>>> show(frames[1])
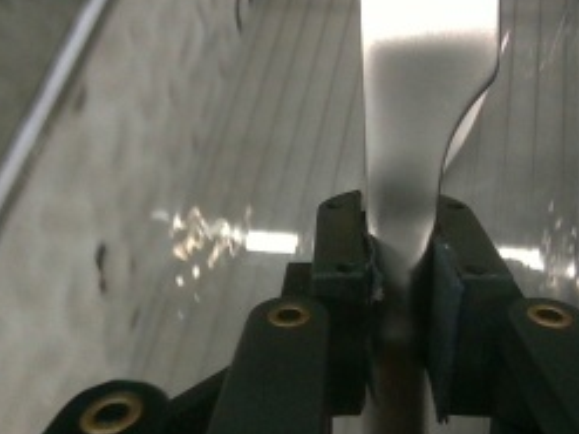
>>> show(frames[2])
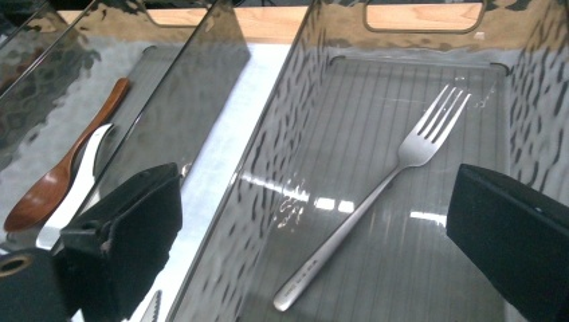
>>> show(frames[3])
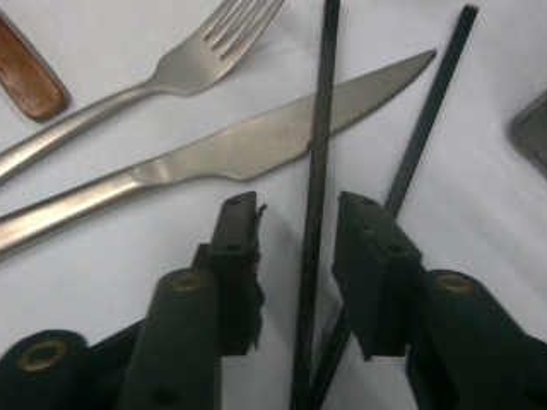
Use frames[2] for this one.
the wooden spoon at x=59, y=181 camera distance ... 26 cm
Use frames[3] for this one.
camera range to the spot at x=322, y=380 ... 11 cm
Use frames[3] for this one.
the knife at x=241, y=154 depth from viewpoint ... 13 cm
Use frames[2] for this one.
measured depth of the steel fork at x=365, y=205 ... 20 cm
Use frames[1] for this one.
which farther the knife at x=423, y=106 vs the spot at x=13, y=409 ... the spot at x=13, y=409
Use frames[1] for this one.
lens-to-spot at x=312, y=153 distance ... 20 cm
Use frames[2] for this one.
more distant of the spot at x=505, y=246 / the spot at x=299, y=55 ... the spot at x=299, y=55
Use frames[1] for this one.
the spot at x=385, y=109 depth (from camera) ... 9 cm
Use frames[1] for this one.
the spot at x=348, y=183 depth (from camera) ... 19 cm
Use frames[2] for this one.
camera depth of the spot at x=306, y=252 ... 20 cm
